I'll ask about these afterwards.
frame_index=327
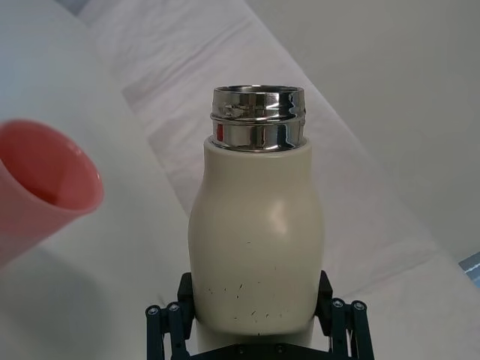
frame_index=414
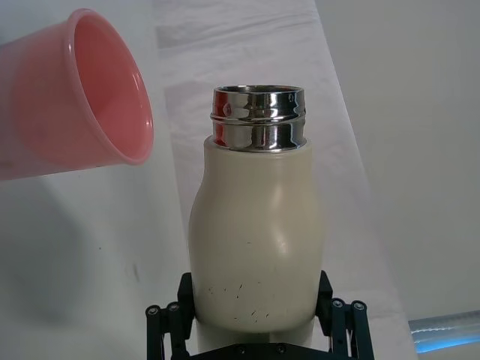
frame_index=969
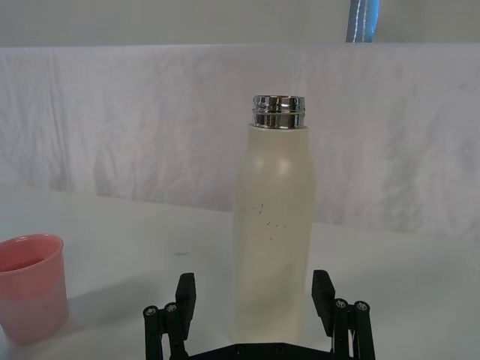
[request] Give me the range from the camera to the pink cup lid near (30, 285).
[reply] 25.3 centimetres.
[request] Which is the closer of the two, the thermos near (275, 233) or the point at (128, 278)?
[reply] The thermos near (275, 233).
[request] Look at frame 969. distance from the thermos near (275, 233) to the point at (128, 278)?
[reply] 23.0 centimetres.
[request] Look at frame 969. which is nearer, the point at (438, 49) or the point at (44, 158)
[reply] The point at (438, 49).
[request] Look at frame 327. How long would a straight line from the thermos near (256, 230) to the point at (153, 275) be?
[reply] 24.2 centimetres.
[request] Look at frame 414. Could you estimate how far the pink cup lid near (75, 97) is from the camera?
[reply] 10.1 centimetres.
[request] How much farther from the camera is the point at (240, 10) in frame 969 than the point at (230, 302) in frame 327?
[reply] 60.4 centimetres.
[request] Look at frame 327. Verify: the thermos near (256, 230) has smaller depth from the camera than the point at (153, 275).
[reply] Yes.
